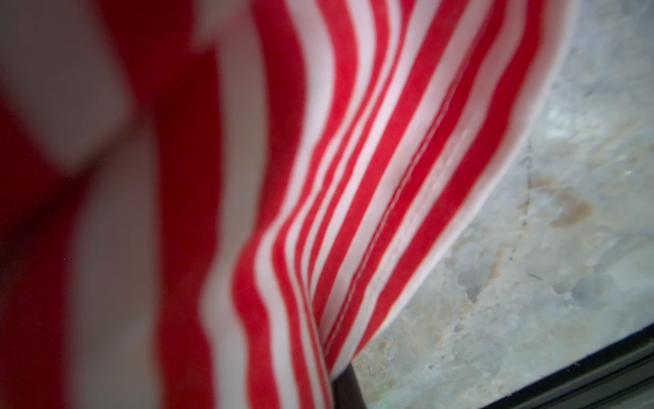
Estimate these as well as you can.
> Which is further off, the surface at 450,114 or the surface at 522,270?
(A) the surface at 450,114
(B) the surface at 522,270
B
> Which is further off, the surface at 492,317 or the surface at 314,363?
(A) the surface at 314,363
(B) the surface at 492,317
B
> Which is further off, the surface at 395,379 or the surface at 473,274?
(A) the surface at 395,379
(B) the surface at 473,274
A
